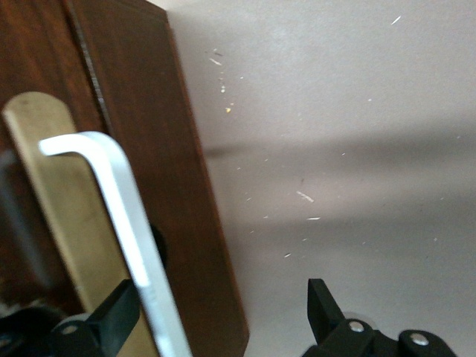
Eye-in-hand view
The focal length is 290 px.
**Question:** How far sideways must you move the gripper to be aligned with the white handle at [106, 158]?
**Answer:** 0.046 m left.

